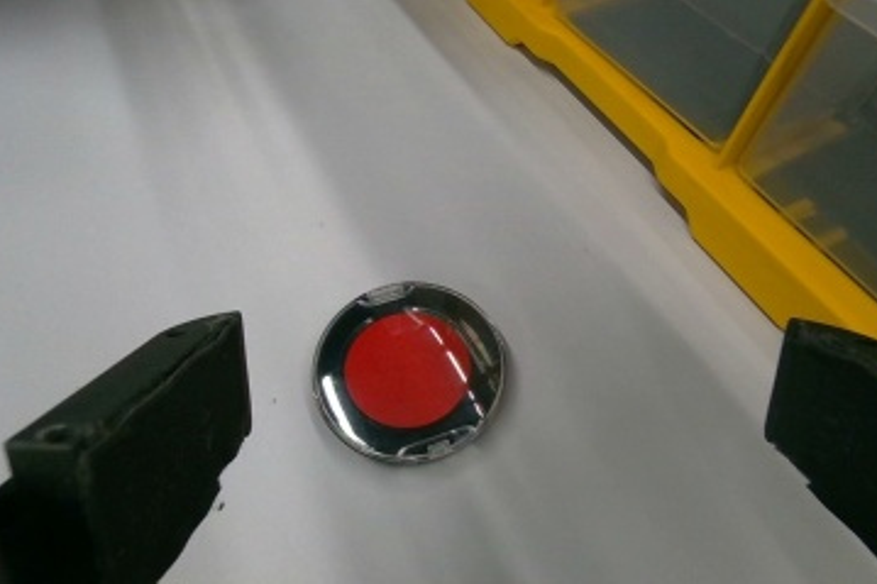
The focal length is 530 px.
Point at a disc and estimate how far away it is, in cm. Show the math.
Location: (409, 370)
Edges: (313, 373), (504, 373)
Apparent size = 504 − 313 = 191 px
Physical size ≈ 6.2 cm
Distance = focal length × physical size / apparent size = 530 × 6.2 / 191 = 17.2 cm
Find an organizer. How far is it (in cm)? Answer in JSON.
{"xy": [731, 218], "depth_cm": 18.8}
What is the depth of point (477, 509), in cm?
15.5
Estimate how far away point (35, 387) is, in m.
0.172
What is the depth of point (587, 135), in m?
0.239
